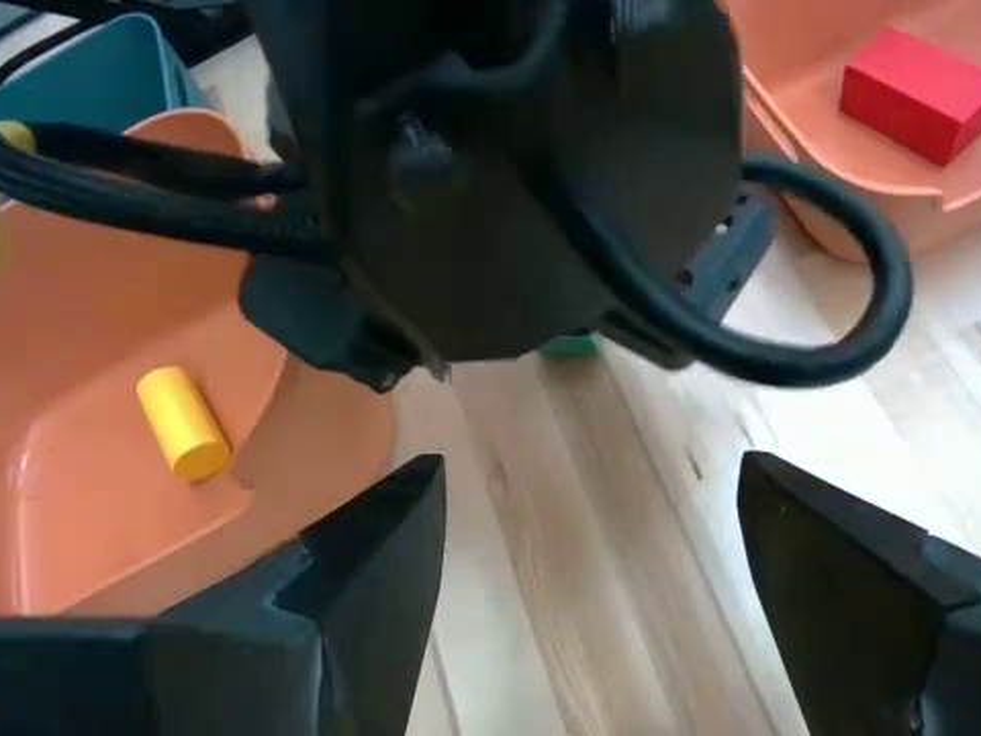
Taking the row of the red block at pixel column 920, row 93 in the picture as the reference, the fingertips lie below it.
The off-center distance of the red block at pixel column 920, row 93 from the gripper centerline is 17 cm right.
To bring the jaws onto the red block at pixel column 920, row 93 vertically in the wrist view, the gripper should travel 7 cm up.
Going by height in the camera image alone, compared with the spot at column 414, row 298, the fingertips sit lower.
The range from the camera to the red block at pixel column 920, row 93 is 29 cm.
